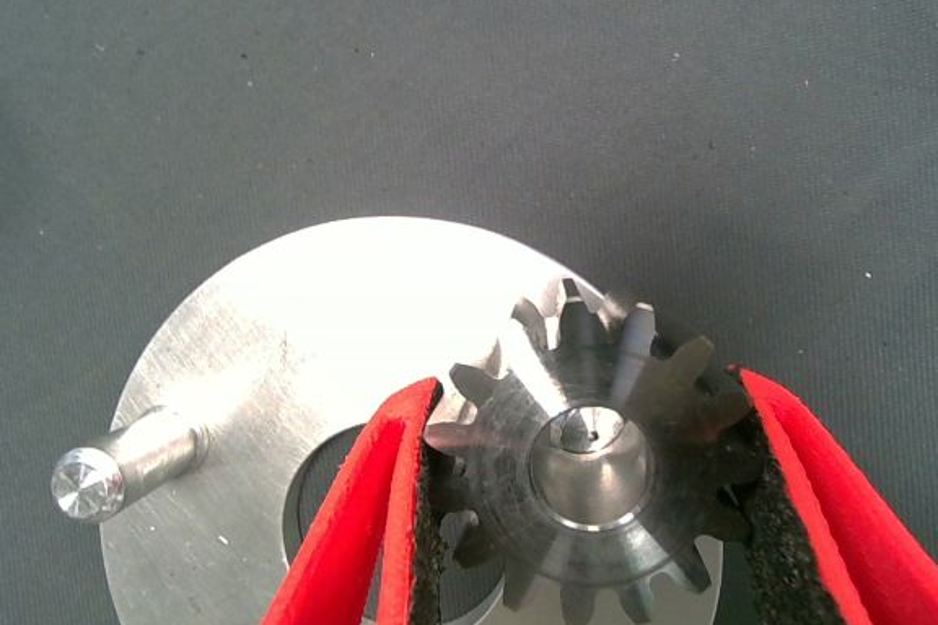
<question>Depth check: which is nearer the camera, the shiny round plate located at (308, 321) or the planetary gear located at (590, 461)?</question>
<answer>the planetary gear</answer>
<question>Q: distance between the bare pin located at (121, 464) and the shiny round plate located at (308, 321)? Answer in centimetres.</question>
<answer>4.1 cm</answer>
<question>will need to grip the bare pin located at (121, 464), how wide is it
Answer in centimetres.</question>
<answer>1.3 cm</answer>
